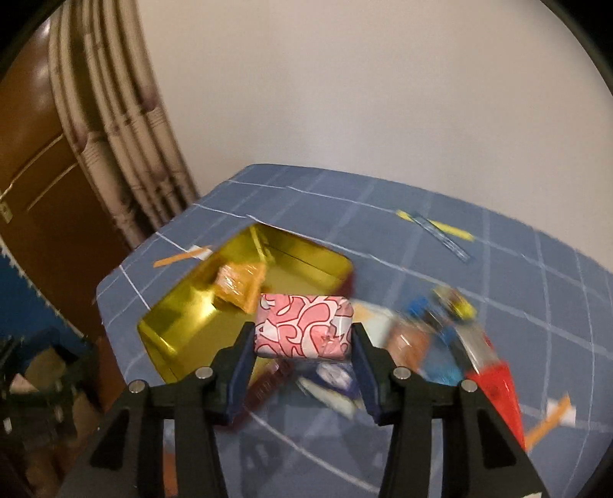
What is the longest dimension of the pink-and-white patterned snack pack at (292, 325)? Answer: The object referred to as the pink-and-white patterned snack pack at (292, 325) is roughly 4.9 cm long.
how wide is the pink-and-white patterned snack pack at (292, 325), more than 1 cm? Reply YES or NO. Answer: YES
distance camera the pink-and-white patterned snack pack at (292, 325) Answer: Looking through the camera, the pink-and-white patterned snack pack at (292, 325) is about 11.6 cm away.
